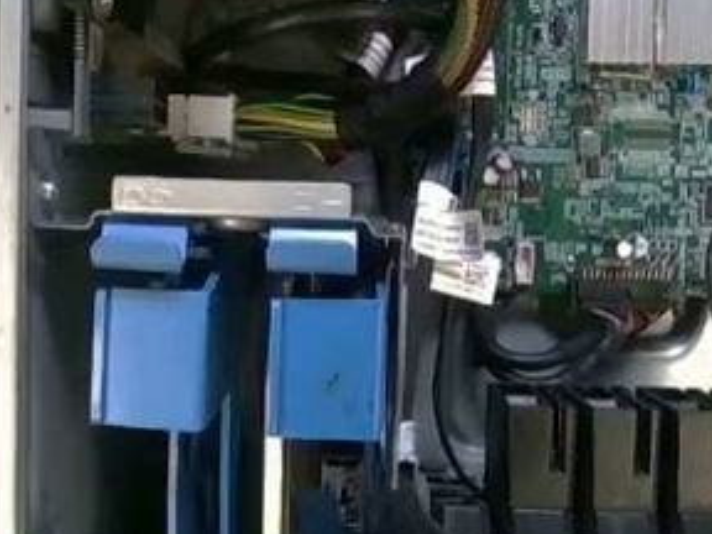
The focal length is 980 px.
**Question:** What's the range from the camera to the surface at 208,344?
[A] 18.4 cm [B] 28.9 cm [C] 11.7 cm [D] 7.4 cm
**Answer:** A

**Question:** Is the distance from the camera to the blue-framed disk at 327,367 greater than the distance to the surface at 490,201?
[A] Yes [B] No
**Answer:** B

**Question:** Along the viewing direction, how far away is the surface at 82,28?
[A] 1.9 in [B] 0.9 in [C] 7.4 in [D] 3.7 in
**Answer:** C

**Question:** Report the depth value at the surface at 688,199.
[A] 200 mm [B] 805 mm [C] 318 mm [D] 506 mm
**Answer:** C

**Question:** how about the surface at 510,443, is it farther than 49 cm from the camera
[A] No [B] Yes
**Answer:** A

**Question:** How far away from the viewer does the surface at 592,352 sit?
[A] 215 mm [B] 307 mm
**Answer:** B

